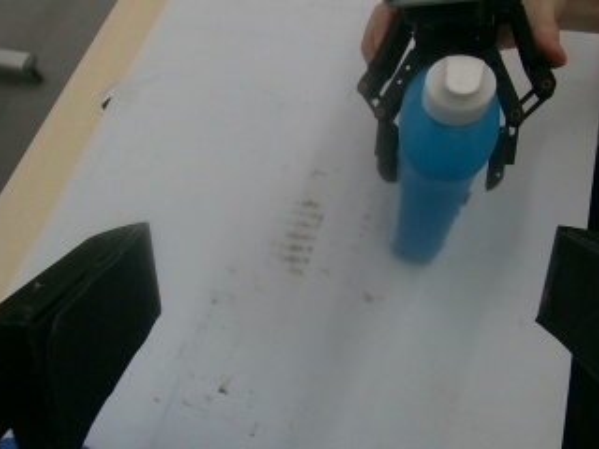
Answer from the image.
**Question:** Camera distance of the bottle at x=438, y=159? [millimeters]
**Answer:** 210 millimeters.

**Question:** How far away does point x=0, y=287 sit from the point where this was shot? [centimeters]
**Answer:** 42.2 centimeters.

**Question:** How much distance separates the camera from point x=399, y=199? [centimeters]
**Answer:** 27.3 centimeters.

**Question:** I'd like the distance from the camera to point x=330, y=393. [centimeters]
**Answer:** 32.6 centimeters.

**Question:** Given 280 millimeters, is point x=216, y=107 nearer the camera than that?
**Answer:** No.

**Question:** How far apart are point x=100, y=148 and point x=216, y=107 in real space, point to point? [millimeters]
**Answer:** 136 millimeters.

